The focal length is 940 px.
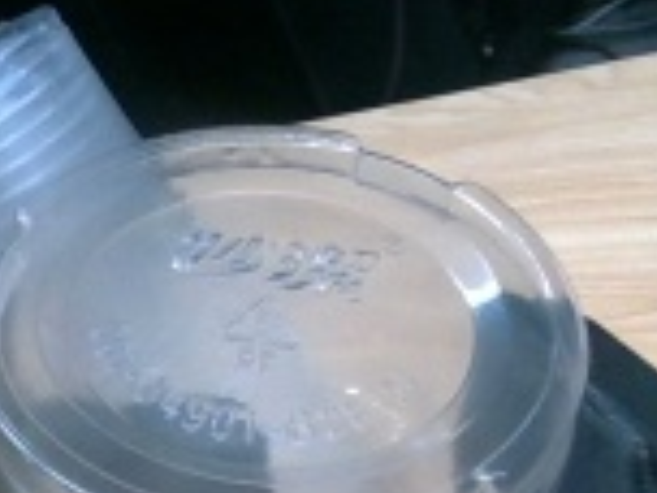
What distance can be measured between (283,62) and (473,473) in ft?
5.364

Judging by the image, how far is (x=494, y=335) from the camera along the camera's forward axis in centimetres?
8.2

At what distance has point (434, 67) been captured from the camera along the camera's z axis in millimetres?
1697

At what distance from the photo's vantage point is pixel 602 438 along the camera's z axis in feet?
0.270

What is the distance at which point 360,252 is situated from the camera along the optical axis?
87 millimetres

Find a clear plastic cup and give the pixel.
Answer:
[265,451]

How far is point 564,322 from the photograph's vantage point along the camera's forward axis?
0.275ft

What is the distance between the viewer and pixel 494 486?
7.3 centimetres

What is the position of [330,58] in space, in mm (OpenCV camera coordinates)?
(-5, -318, 1661)

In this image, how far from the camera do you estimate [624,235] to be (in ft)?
1.238

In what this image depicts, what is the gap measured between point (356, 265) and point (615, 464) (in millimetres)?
27

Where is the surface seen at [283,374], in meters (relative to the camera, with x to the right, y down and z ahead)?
(-0.004, 0.010, 0.077)

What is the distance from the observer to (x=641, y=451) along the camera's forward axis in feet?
0.256

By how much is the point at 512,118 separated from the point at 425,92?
124.4cm
